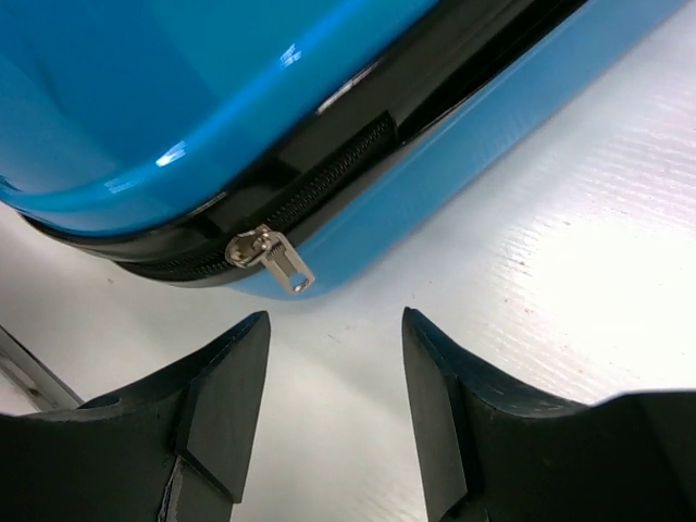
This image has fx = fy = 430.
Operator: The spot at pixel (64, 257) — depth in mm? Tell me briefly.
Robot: 308 mm.
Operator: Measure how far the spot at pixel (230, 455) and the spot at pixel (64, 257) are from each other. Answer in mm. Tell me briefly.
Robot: Looks like 281 mm.
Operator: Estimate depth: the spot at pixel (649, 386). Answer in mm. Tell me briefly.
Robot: 191 mm from the camera.
